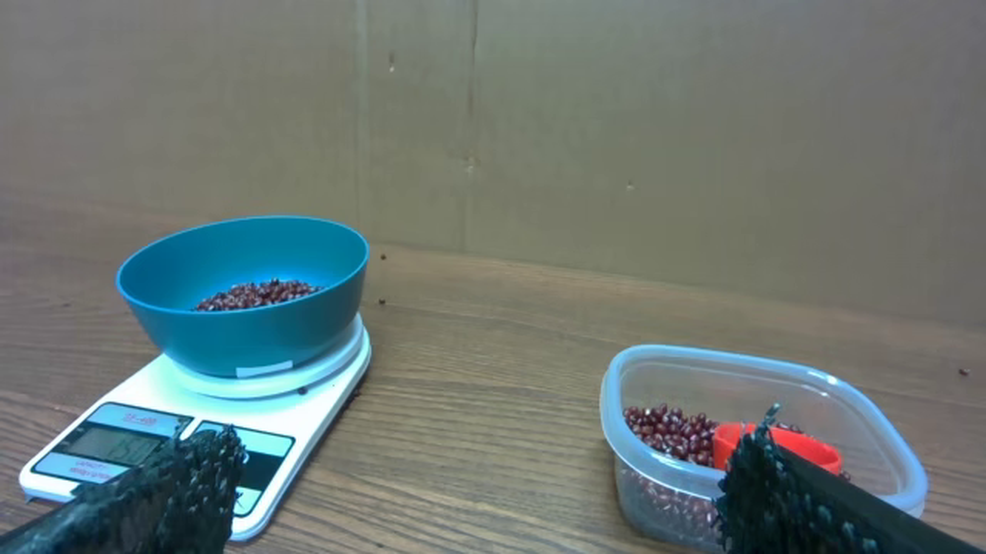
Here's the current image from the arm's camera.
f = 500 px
how far in front of the tool tip is the white scale near (282, 407), along the approach
Tell me briefly.
About 19.6 centimetres, forward only.
The bowl near (254, 340): how far in front of the fingers, along the direction the hand points? Tell me briefly.
About 19.2 centimetres along the axis.
Right or left: which way to slide the gripper toward the white scale near (282, 407)? Tell me briefly.
Hmm, left.
How far to the left or right of where the gripper is pointing is the bowl near (254, 340)? Tell me briefly.
Maybe 14.7 centimetres left.
